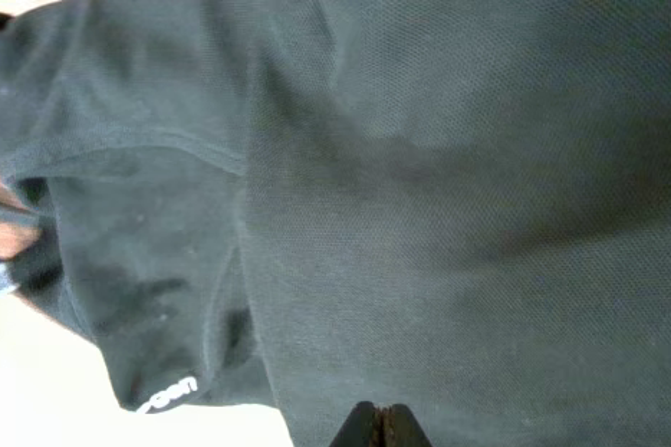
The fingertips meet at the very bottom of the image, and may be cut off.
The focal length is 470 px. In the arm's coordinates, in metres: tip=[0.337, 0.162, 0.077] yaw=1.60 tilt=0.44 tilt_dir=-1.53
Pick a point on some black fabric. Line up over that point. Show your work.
Black fabric: at (467, 207)
Where the gripper would land: (471, 281)
Error right in the image ≈ -0.004 m
Error up in the image ≈ 0.024 m
Image right, in the arm's axes = (cos(yaw), sin(yaw)) = (cos(1.60), sin(1.60)) = (-0.029, 1.000)
Image up, in the arm's axes = (-sin(yaw), cos(yaw)) = (-1.000, -0.029)
Move = error right × image right + error up × image up = -0.004 × (-0.029, 1.000) + 0.024 × (-1.000, -0.029) = (-0.024, -0.005) m
Goal = tip + move = (0.337, 0.162) + (-0.024, -0.005) = (0.313, 0.157) m
Length of the move = √((-0.024)² + (-0.005)²) = 0.025 m
Already lined up (within 0.02 m)? 0.025 ≥ 0.02, so no
